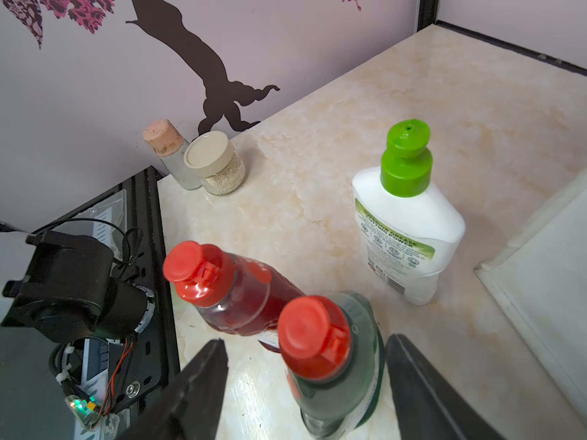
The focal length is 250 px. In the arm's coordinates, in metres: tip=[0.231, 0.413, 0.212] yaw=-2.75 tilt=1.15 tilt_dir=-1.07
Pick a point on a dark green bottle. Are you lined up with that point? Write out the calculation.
Dark green bottle: at (338, 380)
Spot straight below the gripper: (308, 352)
Offset right in the picture ~ 0.008 m
Offset up in the picture ~ -0.006 m
Picture right, in the arm's axes = (cos(yaw), sin(yaw)) = (cos(-2.75), sin(-2.75)) = (-0.924, -0.382)
Picture up, in the arm's axes = (-sin(yaw), cos(yaw)) = (0.382, -0.924)
Move = offset right * picture right + offset up * picture up = 0.008 * (-0.924, -0.382) + (-0.006) * (0.382, -0.924) = (-0.010, 0.002) m
New position = tip + move = (0.231, 0.413) + (-0.010, 0.002) = (0.221, 0.415) m
Distance to move = sqrt((-0.010)**2 + 0.002**2) = 0.010 m
Lined up (within 0.02 m)? 0.010 < 0.02, so yes
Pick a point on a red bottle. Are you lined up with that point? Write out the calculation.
Red bottle: at (230, 290)
Spot straight below the gripper: (308, 352)
Offset right in the picture ~ -0.047 m
Offset up in the picture ~ 0.032 m
Picture right, in the arm's axes = (cos(yaw), sin(yaw)) = (cos(-2.75), sin(-2.75)) = (-0.924, -0.382)
Picture up, in the arm's axes = (-sin(yaw), cos(yaw)) = (0.382, -0.924)
Move = offset right * picture right + offset up * picture up = -0.047 * (-0.924, -0.382) + 0.032 * (0.382, -0.924) = (0.056, -0.012) m
New position = tip + move = (0.231, 0.413) + (0.056, -0.012) = (0.287, 0.401) m
Distance to move = sqrt(0.056**2 + (-0.012)**2) = 0.057 m
Lined up (within 0.02 m)? 0.057 >= 0.02, so no
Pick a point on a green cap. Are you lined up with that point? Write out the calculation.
Green cap: at (407, 175)
Spot straight below the gripper: (308, 352)
Offset right in the picture ~ 0.059 m
Offset up in the picture ~ 0.089 m
Picture right, in the arm's axes = (cos(yaw), sin(yaw)) = (cos(-2.75), sin(-2.75)) = (-0.924, -0.382)
Picture up, in the arm's axes = (-sin(yaw), cos(yaw)) = (0.382, -0.924)
Move = offset right * picture right + offset up * picture up = 0.059 * (-0.924, -0.382) + 0.089 * (0.382, -0.924) = (-0.021, -0.105) m
New position = tip + move = (0.231, 0.413) + (-0.021, -0.105) = (0.210, 0.308) m
Distance to move = sqrt((-0.021)**2 + (-0.105)**2) = 0.107 m
Lined up (within 0.02 m)? 0.107 >= 0.02, so no
